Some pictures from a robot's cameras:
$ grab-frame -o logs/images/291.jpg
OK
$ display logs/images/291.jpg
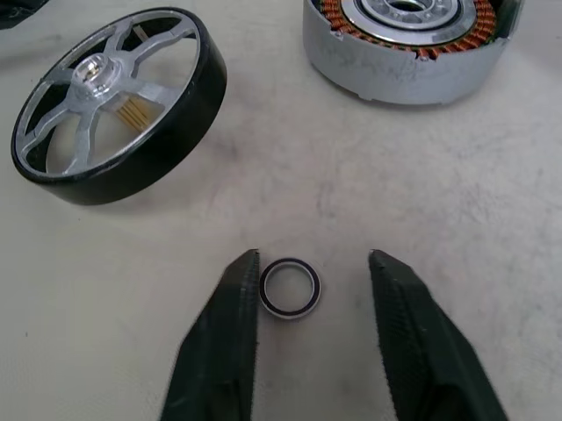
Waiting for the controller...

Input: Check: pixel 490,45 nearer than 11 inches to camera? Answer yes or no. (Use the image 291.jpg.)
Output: Yes.
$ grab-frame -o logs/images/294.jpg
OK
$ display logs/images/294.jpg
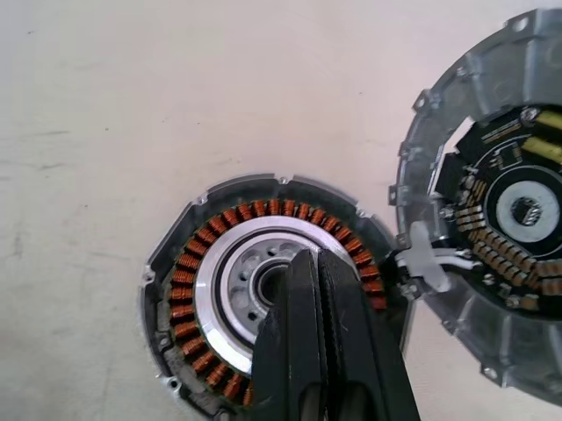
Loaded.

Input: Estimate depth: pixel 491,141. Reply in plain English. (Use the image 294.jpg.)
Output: 3.8 inches, roughly.
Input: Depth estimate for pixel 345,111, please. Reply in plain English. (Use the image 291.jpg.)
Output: About 5.9 inches from the camera.
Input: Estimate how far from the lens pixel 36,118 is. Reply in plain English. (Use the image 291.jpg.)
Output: Roughly 5.3 inches.
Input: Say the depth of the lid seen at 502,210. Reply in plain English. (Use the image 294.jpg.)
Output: 3.7 inches.
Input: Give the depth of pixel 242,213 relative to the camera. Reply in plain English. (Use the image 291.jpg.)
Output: Maybe 5.0 inches.
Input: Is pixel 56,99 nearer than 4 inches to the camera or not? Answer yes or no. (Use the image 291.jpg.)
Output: No.
